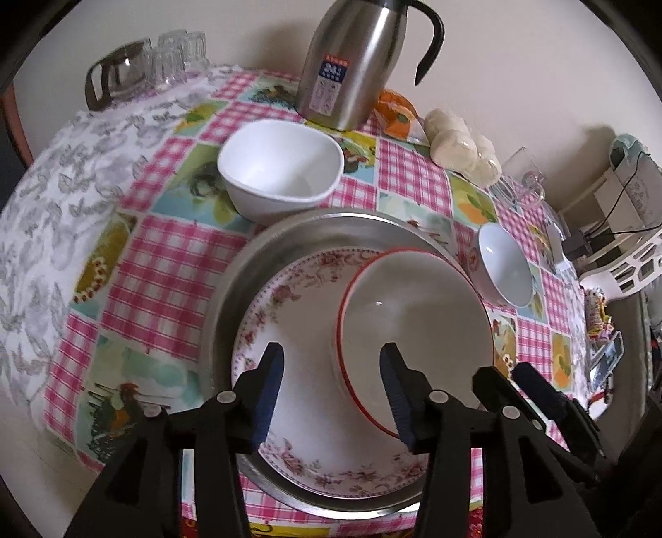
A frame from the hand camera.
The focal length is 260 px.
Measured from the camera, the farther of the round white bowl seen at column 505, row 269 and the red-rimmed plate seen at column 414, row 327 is the round white bowl.
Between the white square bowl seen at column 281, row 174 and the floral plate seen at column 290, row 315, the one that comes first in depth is the floral plate.
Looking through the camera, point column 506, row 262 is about 29 cm away.
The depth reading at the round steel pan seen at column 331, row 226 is 19 cm.
